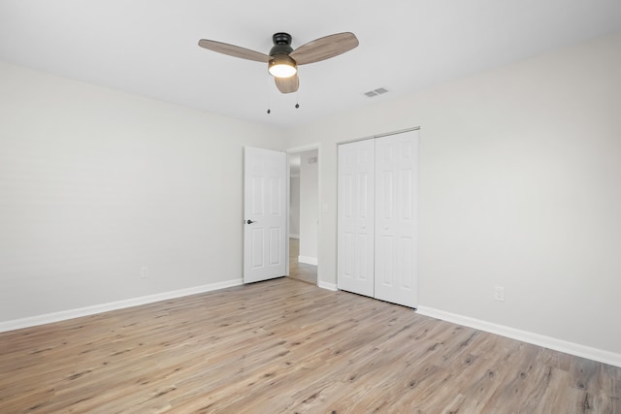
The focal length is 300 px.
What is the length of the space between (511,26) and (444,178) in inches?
59.2

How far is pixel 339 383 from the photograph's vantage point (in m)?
2.09

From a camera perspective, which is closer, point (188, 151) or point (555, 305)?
point (555, 305)

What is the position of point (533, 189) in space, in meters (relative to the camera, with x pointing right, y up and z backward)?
(2.07, 0.16, -2.75)

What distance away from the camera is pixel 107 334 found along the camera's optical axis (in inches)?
112

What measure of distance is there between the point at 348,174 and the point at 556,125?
2.36 m

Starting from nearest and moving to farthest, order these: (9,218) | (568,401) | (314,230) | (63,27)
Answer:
(568,401)
(63,27)
(9,218)
(314,230)

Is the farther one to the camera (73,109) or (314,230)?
(314,230)

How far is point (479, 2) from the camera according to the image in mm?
2014

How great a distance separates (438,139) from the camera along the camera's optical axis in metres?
3.38

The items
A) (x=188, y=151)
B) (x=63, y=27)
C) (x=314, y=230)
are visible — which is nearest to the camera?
(x=63, y=27)

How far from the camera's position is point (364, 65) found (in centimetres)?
288

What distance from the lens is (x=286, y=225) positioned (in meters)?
5.24

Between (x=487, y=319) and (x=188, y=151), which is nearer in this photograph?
(x=487, y=319)

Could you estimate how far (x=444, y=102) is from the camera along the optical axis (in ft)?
10.9

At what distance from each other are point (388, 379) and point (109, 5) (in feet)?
10.9

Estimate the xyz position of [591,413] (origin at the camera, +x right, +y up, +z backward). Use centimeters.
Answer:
(172, -126, -180)

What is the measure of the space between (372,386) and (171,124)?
387cm

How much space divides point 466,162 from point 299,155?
5.12 metres

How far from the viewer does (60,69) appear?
3.04m

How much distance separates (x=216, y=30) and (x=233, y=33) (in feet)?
0.41

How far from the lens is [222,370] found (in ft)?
7.34

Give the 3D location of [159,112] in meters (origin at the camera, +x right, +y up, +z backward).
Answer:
(-2.01, 1.25, -3.93)
